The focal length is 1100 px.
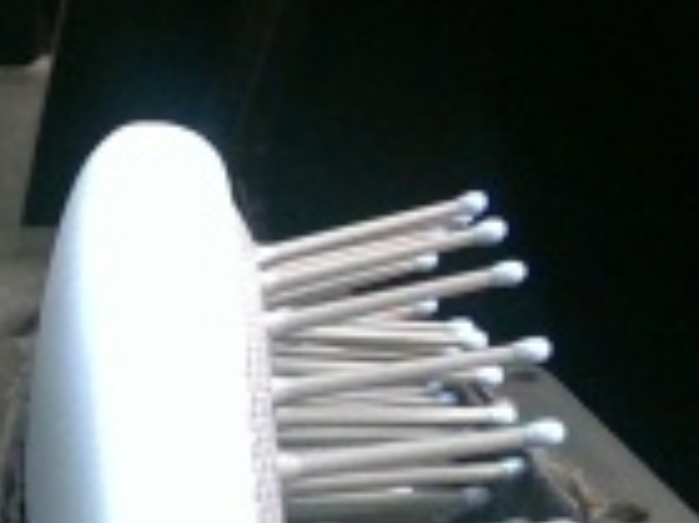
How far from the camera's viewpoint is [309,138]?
1.559m

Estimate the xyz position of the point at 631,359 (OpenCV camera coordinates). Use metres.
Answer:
(0.324, 0.120, 1.370)

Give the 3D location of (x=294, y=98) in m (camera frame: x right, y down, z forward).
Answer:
(-0.080, -0.217, 1.501)

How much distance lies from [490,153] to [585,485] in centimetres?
134.4

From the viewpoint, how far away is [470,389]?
0.341 ft

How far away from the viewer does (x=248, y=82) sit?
4.736ft

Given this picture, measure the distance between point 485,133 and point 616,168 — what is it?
16.4 centimetres

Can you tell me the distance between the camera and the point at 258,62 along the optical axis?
1435mm

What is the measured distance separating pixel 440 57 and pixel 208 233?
1.363 m

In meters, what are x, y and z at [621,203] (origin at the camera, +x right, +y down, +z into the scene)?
(0.302, -0.062, 1.345)

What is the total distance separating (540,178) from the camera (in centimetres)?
138.9

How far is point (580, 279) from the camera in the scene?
138.7cm

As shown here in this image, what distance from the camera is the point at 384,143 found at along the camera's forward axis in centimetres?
149.2

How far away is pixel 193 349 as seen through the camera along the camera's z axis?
0.268 feet

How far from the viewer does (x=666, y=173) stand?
1.312 meters
